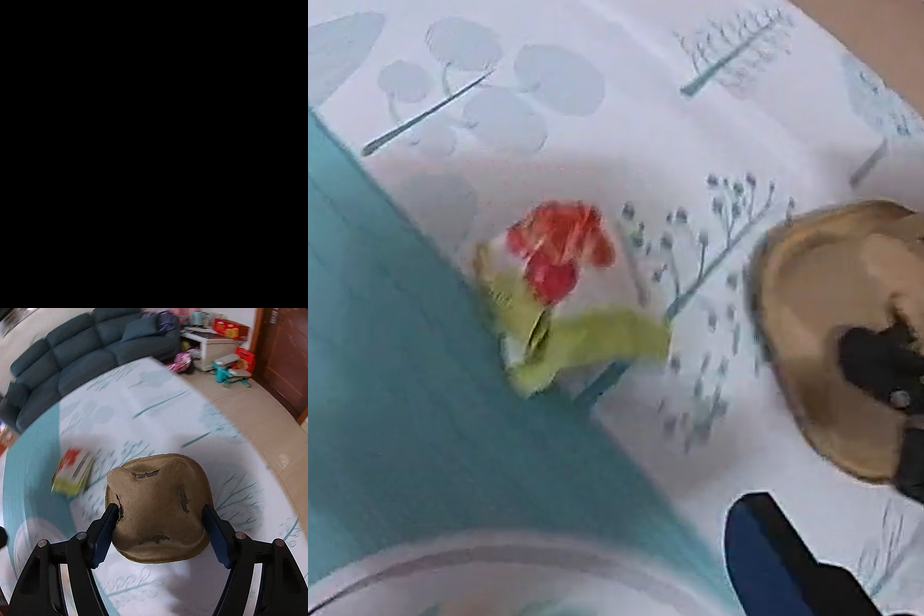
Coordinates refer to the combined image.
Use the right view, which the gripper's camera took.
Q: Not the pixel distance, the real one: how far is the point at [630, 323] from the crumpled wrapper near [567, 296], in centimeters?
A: 2.2 cm.
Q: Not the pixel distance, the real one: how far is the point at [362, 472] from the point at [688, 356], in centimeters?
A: 11.7 cm.
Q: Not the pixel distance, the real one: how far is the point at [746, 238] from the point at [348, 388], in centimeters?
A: 15.8 cm.
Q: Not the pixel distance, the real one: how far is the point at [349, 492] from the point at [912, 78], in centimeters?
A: 159.0 cm.
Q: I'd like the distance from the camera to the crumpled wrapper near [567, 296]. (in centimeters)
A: 21.0 cm.
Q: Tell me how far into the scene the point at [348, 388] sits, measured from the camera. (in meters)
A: 0.200 m.
